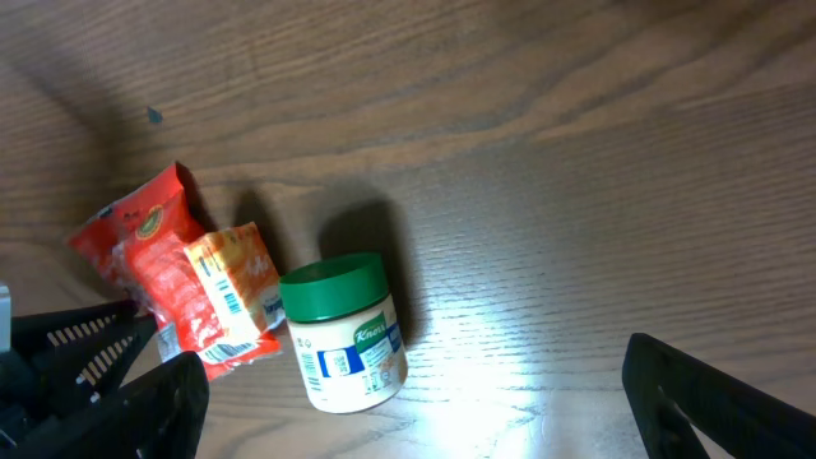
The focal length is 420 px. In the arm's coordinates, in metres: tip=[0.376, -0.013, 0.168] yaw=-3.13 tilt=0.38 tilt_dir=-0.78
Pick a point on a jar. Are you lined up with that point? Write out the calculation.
Jar: pixel (338, 304)
Spot straight below the gripper: (481, 239)
Gap right in the picture ≈ -0.072 m
Gap up in the picture ≈ -0.030 m
Picture right, in the arm's axes = (cos(yaw), sin(yaw)) = (cos(-3.13), sin(-3.13)) = (-1.000, -0.012)
Picture up, in the arm's axes = (-sin(yaw), cos(yaw)) = (0.012, -1.000)
Move = gap right · picture right + gap up · picture up = -0.072 · (-1.000, -0.012) + (-0.030) · (0.012, -1.000) = (0.072, 0.031) m
Target = tip + move = (0.376, -0.013) + (0.072, 0.031) = (0.448, 0.018) m
Distance to move = √(0.072² + 0.031²) = 0.078 m
Lined up (within 0.02 m)? 0.078 ≥ 0.02, so no
